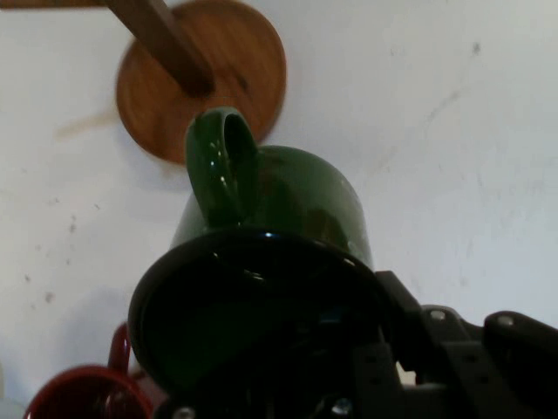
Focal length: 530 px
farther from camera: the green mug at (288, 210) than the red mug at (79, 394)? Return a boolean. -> false
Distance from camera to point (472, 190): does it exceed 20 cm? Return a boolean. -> true
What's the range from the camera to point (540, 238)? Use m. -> 0.372 m
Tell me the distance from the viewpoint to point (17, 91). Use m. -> 0.500 m
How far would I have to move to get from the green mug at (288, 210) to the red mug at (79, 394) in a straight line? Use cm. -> 28.5 cm
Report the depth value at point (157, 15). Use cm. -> 32.7 cm
